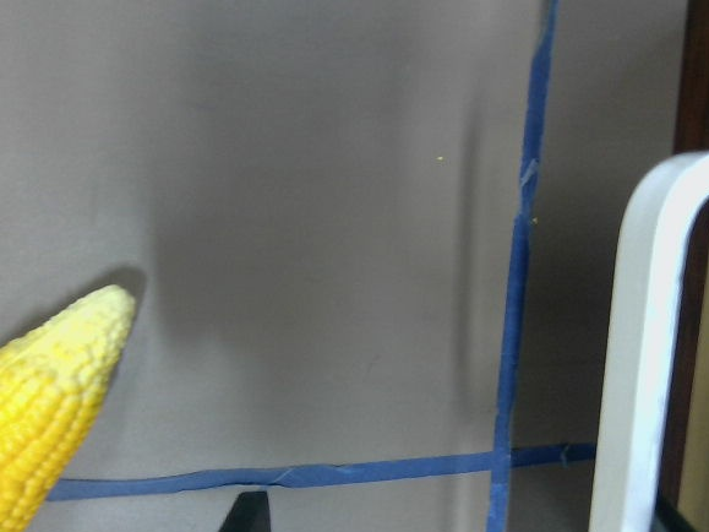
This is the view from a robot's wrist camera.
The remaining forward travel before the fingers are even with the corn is 3 centimetres.
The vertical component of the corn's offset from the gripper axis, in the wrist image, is 3 centimetres up.
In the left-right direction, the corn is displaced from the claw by 13 centimetres left.
